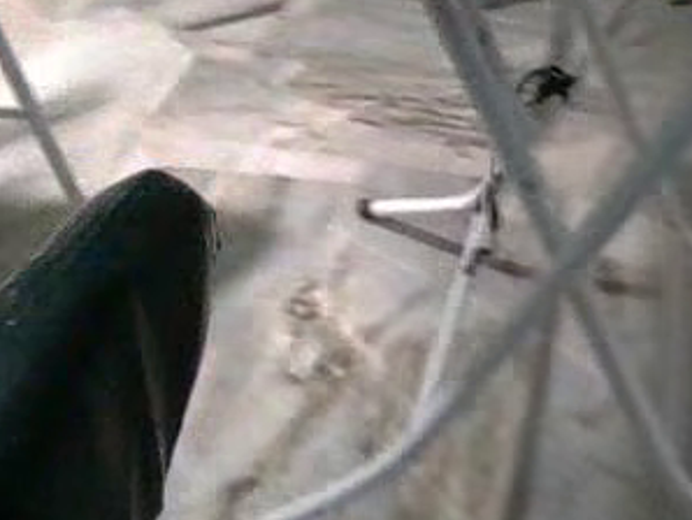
Comparing how far the point at column 126, row 309 and the point at column 451, row 193 are from the camera, the nearer is the point at column 126, row 309.
From where the picture was taken, the point at column 639, row 400 is about 79.1 cm away.
The Euclidean distance from the point at column 214, row 428 to the point at column 258, row 323 measures 16.2 cm.
When the point at column 214, row 428 and the point at column 77, row 240 are compared by camera distance, the farther is the point at column 214, row 428.
The range from the camera to the point at column 258, row 323 is 116.6 cm.
The point at column 384, row 284 sits 119.8 cm from the camera.
